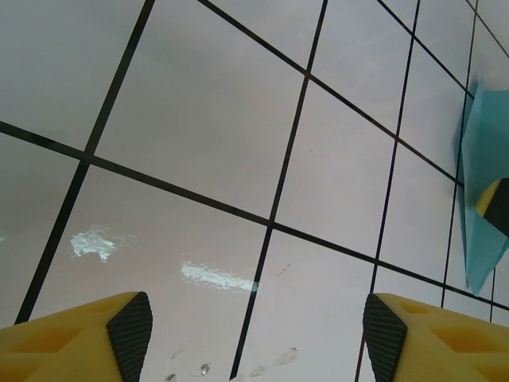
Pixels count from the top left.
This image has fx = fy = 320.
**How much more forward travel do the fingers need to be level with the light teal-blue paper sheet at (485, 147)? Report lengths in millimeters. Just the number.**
237

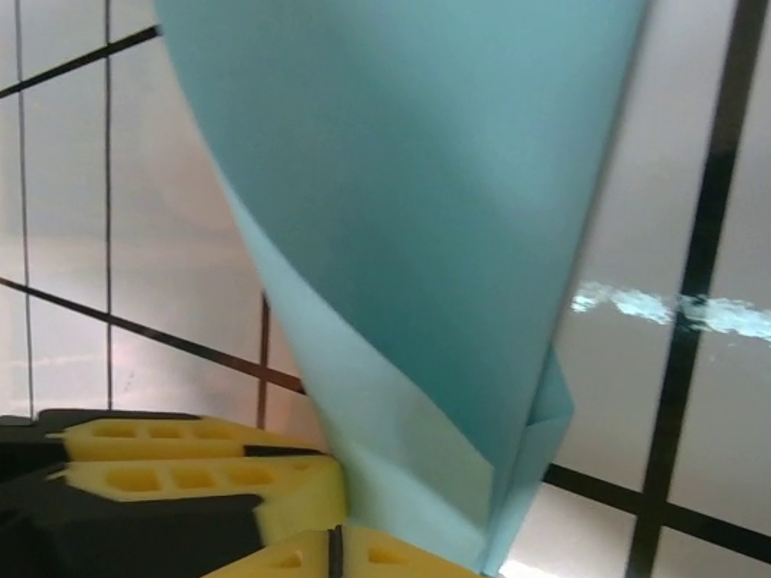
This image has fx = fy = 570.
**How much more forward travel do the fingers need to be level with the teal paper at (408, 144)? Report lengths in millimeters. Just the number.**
55

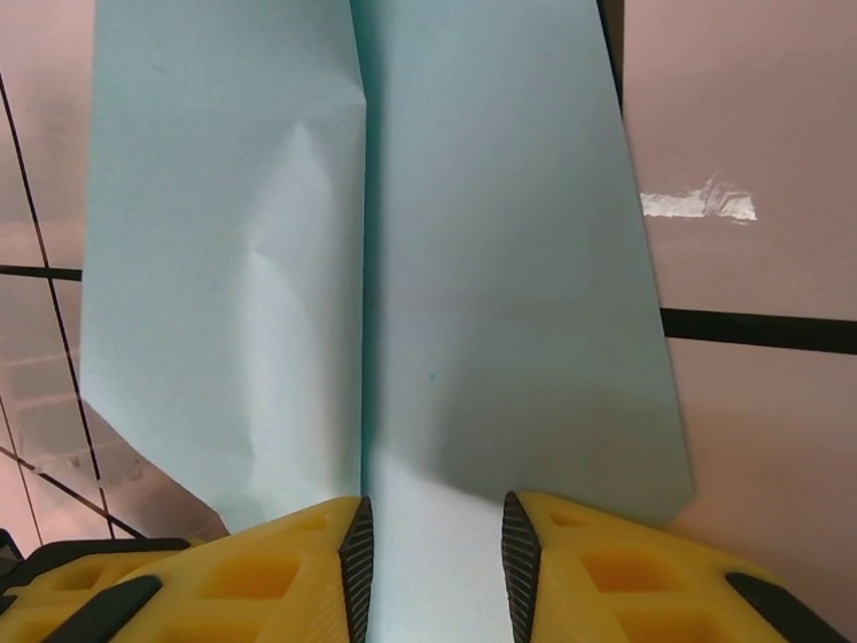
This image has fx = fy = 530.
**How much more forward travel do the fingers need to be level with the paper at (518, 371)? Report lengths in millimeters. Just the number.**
6

